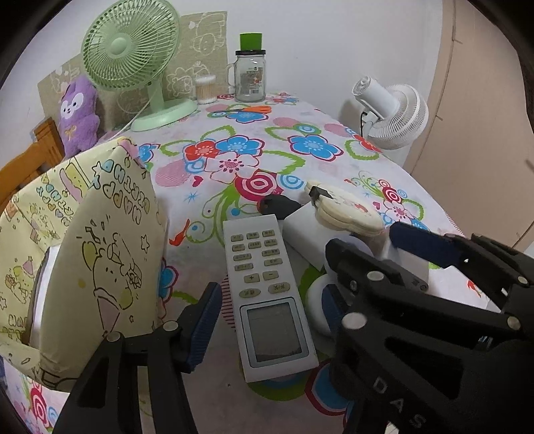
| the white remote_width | 0.042m |
